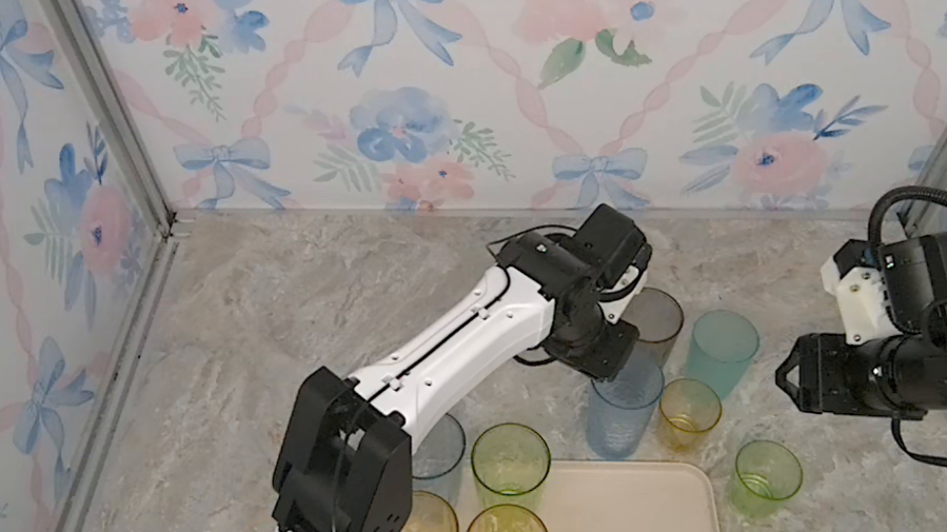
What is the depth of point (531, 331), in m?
0.648
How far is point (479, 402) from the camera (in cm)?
103.5
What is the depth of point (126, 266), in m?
1.194
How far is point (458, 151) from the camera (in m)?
1.196
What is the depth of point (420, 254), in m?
1.206
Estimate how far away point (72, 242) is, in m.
1.034
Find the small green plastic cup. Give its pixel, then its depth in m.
(766, 474), 0.951 m
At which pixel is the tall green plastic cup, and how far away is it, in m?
(517, 456), 0.808 m
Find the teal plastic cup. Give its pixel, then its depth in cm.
(724, 341), 97.0 cm
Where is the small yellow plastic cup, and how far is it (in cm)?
(689, 408), 100.2 cm
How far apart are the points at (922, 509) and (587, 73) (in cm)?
70.1
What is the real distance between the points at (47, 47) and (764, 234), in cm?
104.0
